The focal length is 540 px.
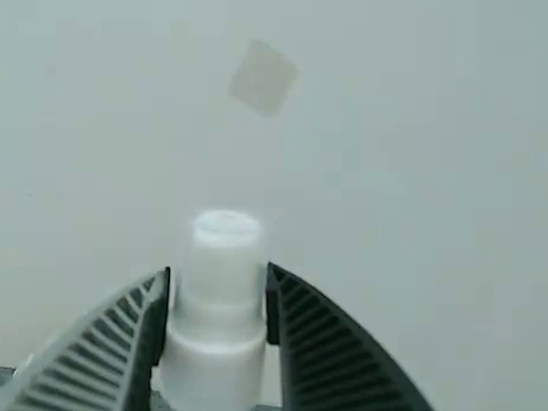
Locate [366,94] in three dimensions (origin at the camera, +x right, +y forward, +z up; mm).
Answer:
(105, 614, 127)

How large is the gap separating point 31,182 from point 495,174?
58.0 cm

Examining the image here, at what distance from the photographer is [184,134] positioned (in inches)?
21.41

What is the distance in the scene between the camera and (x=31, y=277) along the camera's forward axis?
0.526m

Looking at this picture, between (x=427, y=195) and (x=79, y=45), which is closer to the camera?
(x=79, y=45)

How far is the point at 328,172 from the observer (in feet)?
2.069

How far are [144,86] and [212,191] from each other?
0.134 meters

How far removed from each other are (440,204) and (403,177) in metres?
0.078

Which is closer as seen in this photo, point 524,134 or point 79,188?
point 79,188

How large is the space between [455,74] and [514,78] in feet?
0.313

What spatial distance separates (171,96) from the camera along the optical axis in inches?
20.71

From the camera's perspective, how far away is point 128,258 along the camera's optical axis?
0.562 meters

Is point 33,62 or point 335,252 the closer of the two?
point 33,62

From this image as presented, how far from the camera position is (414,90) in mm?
639

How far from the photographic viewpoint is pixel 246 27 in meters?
0.533

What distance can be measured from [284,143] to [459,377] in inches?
19.73

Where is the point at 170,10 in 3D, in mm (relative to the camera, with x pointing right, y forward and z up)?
(-98, 499, 185)

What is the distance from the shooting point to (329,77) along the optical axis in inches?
23.18

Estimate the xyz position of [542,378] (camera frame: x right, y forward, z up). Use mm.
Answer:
(383, 797, -247)

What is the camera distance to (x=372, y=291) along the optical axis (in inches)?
28.36

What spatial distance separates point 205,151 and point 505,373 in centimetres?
58.1
